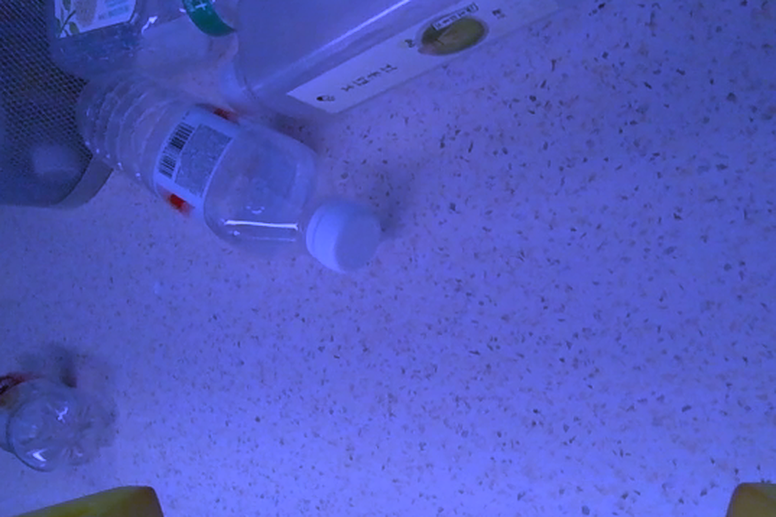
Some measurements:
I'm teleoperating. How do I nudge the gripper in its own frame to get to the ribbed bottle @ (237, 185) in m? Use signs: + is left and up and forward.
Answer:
[0.093, 0.006, 0.190]
